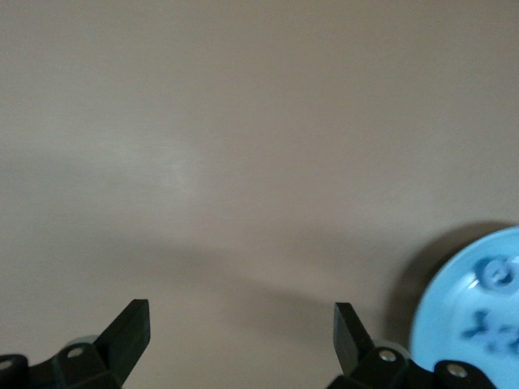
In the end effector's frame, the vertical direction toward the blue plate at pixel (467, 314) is down.
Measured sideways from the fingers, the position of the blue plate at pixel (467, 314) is 18 centimetres right.
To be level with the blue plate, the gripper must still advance 9 centimetres.
